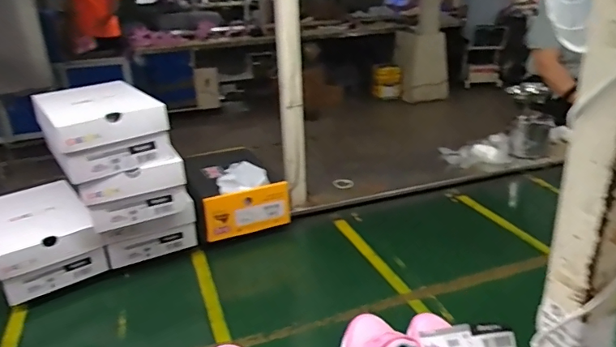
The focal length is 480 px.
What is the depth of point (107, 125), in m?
0.916
